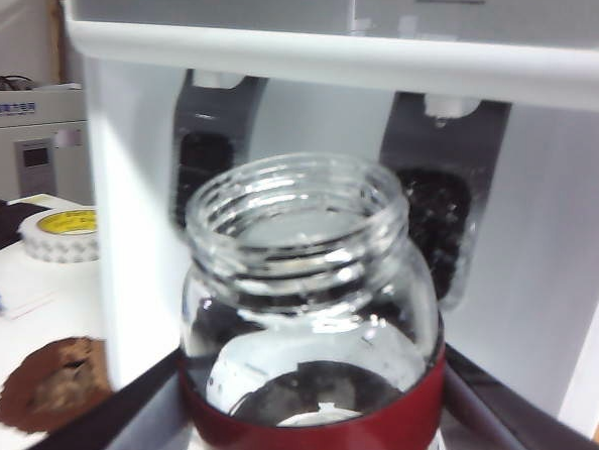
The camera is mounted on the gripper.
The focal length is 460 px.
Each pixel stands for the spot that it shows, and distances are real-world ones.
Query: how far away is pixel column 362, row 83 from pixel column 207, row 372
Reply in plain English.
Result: Straight-line distance, pixel column 207, row 372 to pixel column 362, row 83: 10.7 cm.
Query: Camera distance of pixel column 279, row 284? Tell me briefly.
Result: The depth of pixel column 279, row 284 is 7.7 cm.
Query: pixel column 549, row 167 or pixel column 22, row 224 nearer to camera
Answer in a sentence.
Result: Of pixel column 22, row 224 and pixel column 549, row 167, the one nearer the lens is pixel column 549, row 167.
